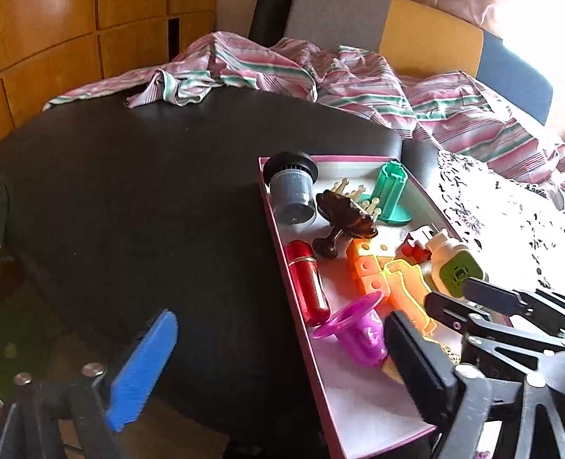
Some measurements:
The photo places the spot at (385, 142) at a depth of 461 millimeters.
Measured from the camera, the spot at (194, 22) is 1016 millimeters away.
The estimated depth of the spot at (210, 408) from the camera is 155 millimeters.
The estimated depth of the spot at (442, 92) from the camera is 646 millimeters.
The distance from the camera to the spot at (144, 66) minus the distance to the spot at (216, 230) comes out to 628 millimeters.
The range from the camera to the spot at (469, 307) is 137 millimeters.
